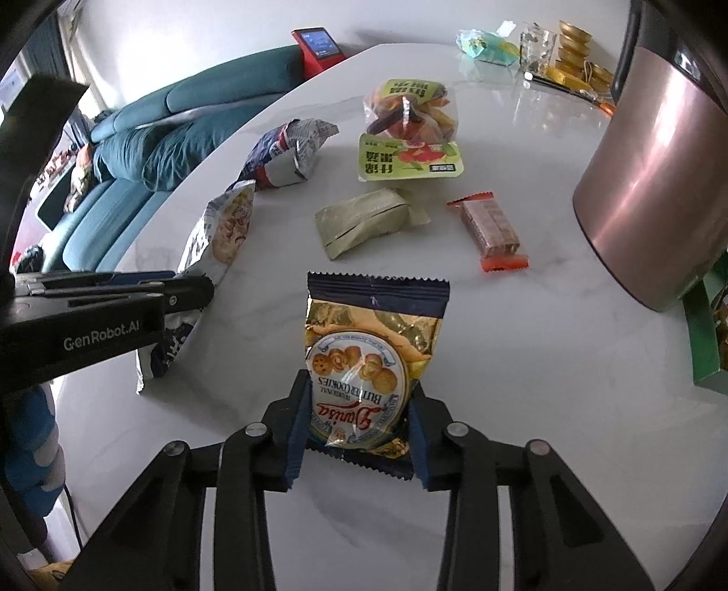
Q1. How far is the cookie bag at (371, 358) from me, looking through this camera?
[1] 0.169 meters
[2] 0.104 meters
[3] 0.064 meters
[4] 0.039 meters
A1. 2

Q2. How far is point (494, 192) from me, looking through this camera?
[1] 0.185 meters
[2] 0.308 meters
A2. 1

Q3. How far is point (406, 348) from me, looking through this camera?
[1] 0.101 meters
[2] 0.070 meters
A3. 1

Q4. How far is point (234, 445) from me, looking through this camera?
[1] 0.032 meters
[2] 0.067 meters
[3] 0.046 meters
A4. 2

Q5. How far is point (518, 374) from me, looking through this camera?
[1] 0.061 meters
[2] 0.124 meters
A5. 2

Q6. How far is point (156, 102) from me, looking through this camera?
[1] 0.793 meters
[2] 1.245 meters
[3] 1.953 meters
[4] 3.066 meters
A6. 1

